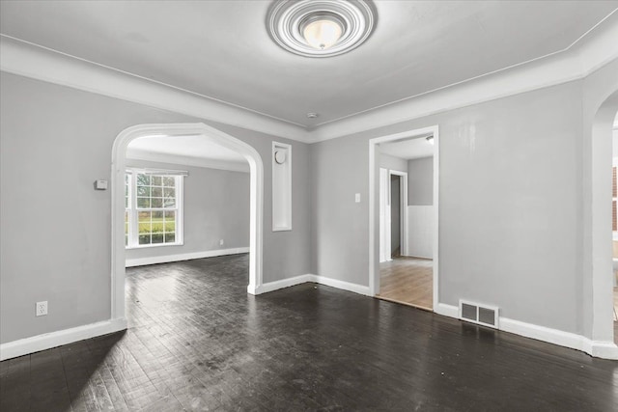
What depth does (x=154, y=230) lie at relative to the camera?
6.98 meters

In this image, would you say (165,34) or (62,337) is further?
(62,337)

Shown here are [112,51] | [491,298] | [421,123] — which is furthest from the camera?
[421,123]

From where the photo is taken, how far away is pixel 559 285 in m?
2.73

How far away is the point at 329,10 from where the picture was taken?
6.57ft

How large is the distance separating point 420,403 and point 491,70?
9.84 ft

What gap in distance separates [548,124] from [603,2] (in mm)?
1081

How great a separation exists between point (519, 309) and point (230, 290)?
3.71 m

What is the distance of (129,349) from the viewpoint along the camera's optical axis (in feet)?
8.72

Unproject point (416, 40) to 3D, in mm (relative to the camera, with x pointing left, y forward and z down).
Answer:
(-869, 2379, -1340)

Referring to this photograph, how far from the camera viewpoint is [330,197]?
484 centimetres

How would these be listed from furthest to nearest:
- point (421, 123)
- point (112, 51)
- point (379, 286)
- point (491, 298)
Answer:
point (379, 286) > point (421, 123) > point (491, 298) > point (112, 51)

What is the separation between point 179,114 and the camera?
3551mm

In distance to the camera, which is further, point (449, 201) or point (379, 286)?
point (379, 286)

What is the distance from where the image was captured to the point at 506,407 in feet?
6.12

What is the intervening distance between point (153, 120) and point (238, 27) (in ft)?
5.59

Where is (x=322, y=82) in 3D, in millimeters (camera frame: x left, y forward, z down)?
(-141, 3178, -1332)

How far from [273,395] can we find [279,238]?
279cm

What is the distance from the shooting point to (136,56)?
2.65 metres

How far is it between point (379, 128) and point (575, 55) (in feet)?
6.85

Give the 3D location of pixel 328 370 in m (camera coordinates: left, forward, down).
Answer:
(-0.16, 2.31, 1.29)

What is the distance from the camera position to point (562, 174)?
2.72 metres

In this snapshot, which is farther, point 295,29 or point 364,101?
point 364,101
